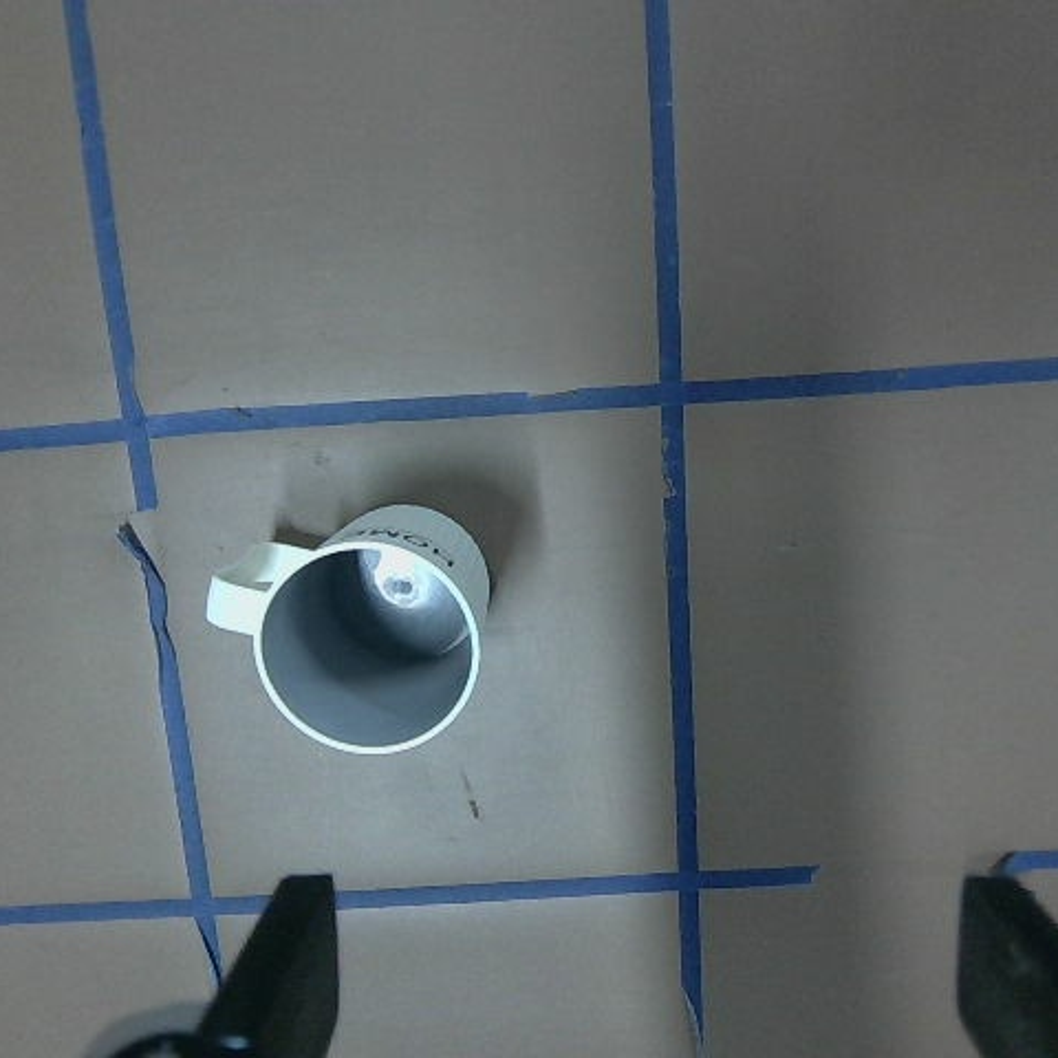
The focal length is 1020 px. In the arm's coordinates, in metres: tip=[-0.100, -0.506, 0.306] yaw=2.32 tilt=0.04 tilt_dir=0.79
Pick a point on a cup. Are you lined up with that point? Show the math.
Cup: pixel (362, 622)
Spot straight below the gripper: (591, 551)
Gap right in the image ≈ -0.106 m
Gap up in the image ≈ -0.029 m
Image right, in the arm's axes = (cos(yaw), sin(yaw)) = (cos(2.32), sin(2.32)) = (-0.681, 0.732)
Image up, in the arm's axes = (-sin(yaw), cos(yaw)) = (-0.732, -0.681)
Move = gap right × image right + gap up × image up = -0.106 × (-0.681, 0.732) + (-0.029) × (-0.732, -0.681) = (0.093, -0.058) m
New position = tip + move = (-0.100, -0.506) + (0.093, -0.058) = (-0.007, -0.564) m
Distance to move = √(0.093² + (-0.058)²) = 0.110 m
Lined up (within 0.02 m)? 0.110 ≥ 0.02, so no
